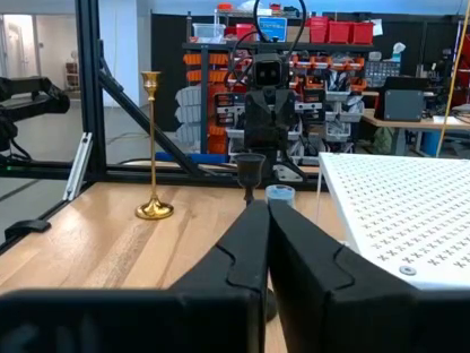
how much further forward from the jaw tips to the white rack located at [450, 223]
~0.159 m
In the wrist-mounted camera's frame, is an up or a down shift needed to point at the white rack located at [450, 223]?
down
